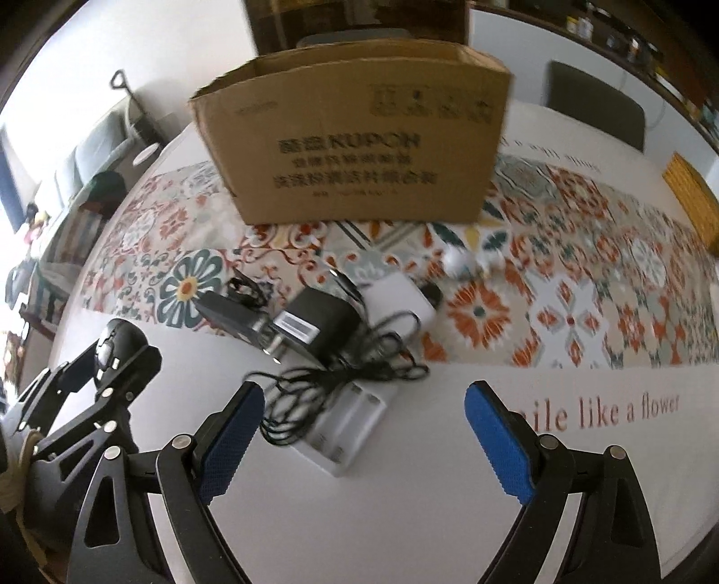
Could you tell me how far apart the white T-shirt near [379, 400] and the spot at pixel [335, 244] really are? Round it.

I can't tell, because I don't see any white T-shirt.

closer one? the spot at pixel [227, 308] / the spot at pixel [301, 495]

the spot at pixel [301, 495]

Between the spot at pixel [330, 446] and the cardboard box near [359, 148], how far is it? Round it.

approx. 8 inches

